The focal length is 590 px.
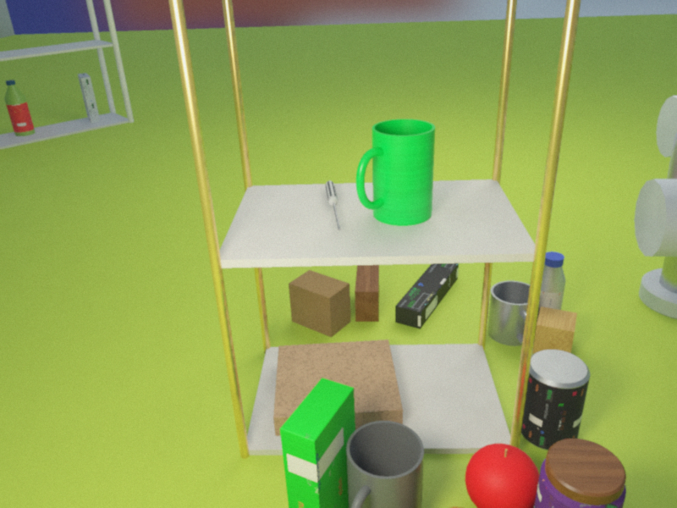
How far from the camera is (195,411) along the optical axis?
0.846 metres

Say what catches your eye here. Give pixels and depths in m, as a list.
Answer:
- jar (580, 477): 0.546 m
- block (554, 330): 0.899 m
- mug (508, 314): 0.929 m

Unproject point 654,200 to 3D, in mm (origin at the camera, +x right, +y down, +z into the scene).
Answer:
(392, -67, 735)

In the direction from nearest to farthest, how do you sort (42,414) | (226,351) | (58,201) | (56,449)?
1. (226,351)
2. (56,449)
3. (42,414)
4. (58,201)

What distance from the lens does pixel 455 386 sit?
85.7 centimetres

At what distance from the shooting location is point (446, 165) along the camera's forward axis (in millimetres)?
1726

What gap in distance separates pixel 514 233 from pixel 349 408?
26.6cm

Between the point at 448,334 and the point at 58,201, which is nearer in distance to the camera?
the point at 448,334

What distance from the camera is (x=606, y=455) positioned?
0.567m

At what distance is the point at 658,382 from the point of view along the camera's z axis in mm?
862

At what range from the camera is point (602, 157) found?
173.2 cm

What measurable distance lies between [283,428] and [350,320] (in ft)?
1.503

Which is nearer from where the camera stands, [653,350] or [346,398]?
[346,398]

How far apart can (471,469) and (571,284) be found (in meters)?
0.568

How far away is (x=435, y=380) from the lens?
87.0cm

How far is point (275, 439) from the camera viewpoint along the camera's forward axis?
0.778 m

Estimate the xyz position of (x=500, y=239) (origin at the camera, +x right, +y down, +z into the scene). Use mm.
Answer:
(179, -16, 654)

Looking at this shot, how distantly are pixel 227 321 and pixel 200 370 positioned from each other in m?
0.295
